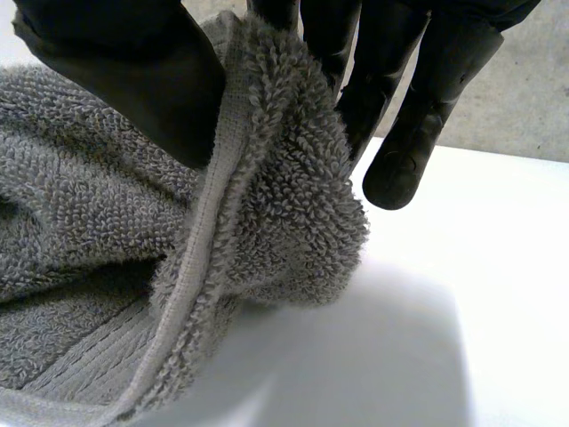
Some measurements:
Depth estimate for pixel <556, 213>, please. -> 41.4 centimeters
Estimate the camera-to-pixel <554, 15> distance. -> 49.6 centimeters
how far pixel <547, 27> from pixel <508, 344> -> 48.3 centimeters
